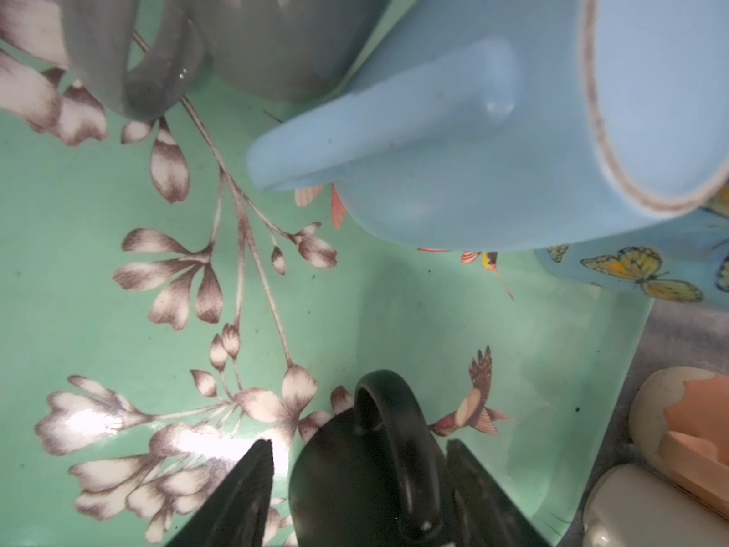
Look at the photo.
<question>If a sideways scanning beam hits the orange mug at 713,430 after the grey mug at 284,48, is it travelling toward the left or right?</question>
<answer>Right</answer>
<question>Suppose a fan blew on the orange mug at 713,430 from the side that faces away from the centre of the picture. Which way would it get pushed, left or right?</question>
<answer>Left</answer>
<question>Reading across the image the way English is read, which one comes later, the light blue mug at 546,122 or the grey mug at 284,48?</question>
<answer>The light blue mug</answer>
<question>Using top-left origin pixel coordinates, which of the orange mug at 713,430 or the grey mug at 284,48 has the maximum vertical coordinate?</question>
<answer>The orange mug</answer>
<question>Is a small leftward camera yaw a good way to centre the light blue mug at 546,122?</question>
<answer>No</answer>
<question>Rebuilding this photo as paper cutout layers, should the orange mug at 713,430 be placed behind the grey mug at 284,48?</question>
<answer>Yes</answer>
